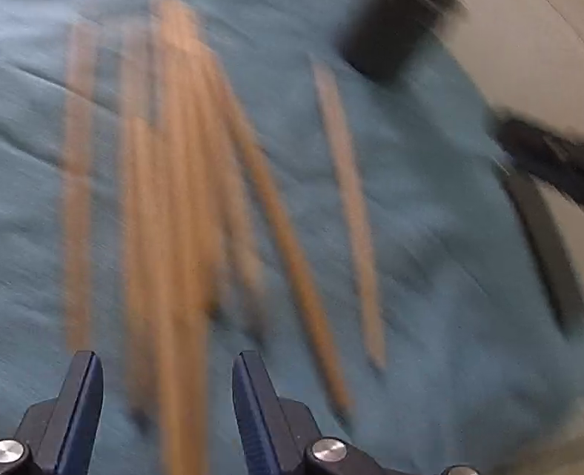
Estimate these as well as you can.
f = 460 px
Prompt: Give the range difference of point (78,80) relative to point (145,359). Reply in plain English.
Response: Something like 62 mm.

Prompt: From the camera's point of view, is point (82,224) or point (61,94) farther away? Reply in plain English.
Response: Point (61,94) is more distant.

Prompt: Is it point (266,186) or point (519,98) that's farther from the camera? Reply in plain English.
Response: point (519,98)

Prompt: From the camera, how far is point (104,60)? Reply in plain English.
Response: Approximately 236 mm.

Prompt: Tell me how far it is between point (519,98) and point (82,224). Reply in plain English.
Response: Straight line: 617 mm.

